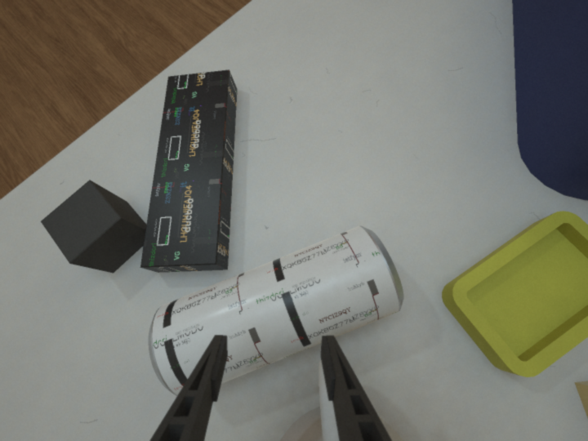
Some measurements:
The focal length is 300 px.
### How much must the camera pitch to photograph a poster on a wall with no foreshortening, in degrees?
Approximately 70 deg.

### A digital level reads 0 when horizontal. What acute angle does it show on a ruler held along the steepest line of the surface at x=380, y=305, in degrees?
Approximately 48 deg.

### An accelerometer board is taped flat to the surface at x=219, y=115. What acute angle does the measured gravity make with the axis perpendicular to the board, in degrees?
Approximately 0 deg.

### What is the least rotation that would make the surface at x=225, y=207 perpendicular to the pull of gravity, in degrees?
Approximately 90 deg.

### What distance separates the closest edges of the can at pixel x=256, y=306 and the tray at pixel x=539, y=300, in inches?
Approximately 1.2in.

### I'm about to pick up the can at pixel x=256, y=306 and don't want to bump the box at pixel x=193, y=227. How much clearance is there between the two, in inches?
Approximately 0.5in.

